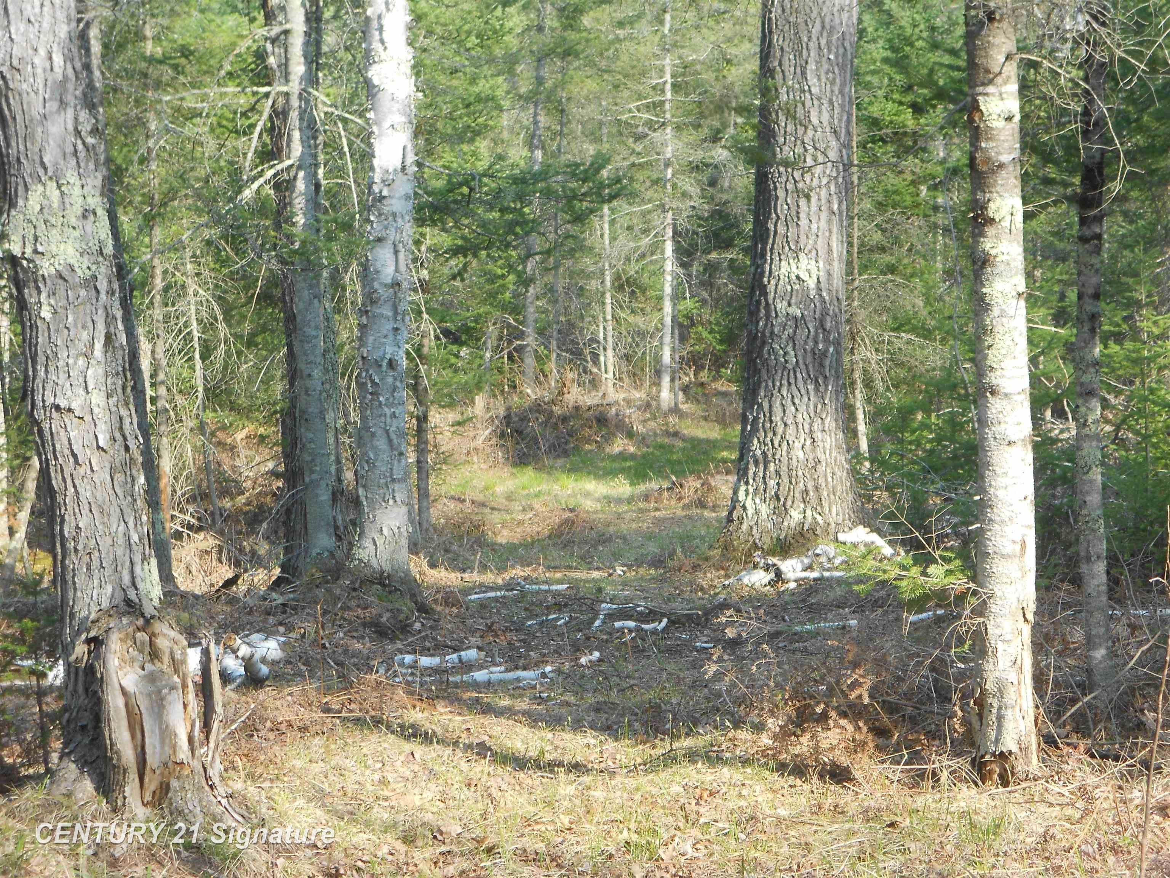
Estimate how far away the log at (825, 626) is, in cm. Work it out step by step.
Opposite edges: (784, 629), (858, 622)
True size ≈ 37.2 cm
Apparent size = sqrt((858 - 784)^2 + (629 - 622)^2) = 74 px
Focal length ≈ 2900 px
Distance from the camera = focal length * true size / apparent size = 2900 * 37.2 / 74 = 1457.8 cm
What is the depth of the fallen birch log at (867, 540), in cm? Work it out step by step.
Opposite edges: (837, 534), (896, 553)
True size ≈ 37.0 cm
Apparent size = sqrt((896 - 837)^2 + (553 - 534)^2) = 62 px
Distance from the camera = focal length * true size / apparent size = 2900 * 37.0 / 62 = 1730.6 cm
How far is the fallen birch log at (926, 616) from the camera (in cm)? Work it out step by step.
Opposite edges: (907, 622), (950, 612)
True size ≈ 22.2 cm
Apparent size = sqrt((950 - 907)^2 + (622 - 612)^2) = 44 px
Distance from the camera = focal length * true size / apparent size = 2900 * 22.2 / 44 = 1463.2 cm
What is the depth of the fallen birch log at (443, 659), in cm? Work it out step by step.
Opposite edges: (394, 663), (482, 656)
True size ≈ 39.1 cm
Apparent size = sqrt((482 - 394)^2 + (663 - 656)^2) = 88 px
Distance from the camera = focal length * true size / apparent size = 2900 * 39.1 / 88 = 1288.5 cm
